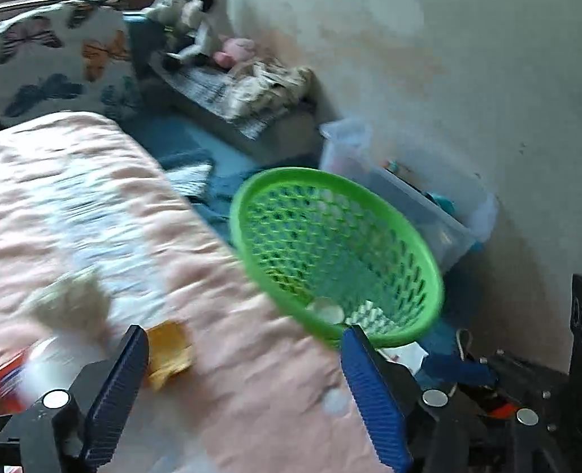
Between the point at column 295, row 116 and the point at column 309, row 333, which is nearer the lens?
=> point at column 309, row 333
The point at column 201, row 5 is how far from the point at column 370, row 23? Answer in centimetres. Just the number.
=> 62.2
how much behind the point at column 247, row 308 is the point at column 201, row 5
Answer in centimetres. Just the number.
=> 75.6
What is the Euclidean distance between the point at column 309, row 333 and the point at column 25, row 246? Answer in centimetres. Just the number.
=> 27.4
